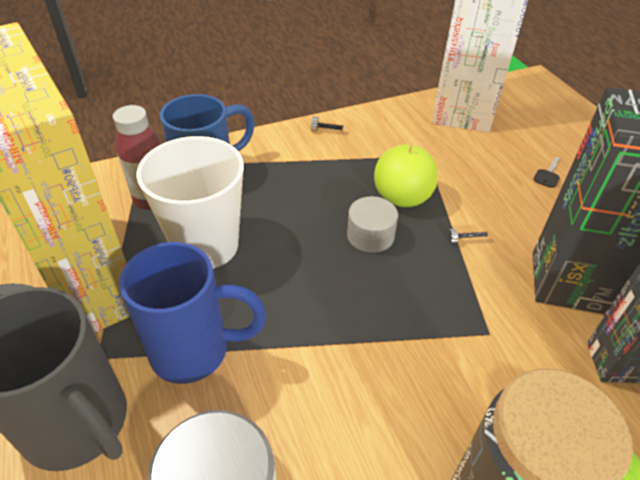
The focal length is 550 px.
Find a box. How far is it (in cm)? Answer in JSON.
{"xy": [54, 187], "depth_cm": 37.0}
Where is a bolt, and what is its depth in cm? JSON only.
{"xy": [318, 124], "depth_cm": 68.3}
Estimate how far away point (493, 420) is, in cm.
29.6
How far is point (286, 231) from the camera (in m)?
0.569
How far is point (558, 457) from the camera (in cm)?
27.0
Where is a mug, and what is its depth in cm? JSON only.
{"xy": [189, 326], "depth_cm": 39.6}
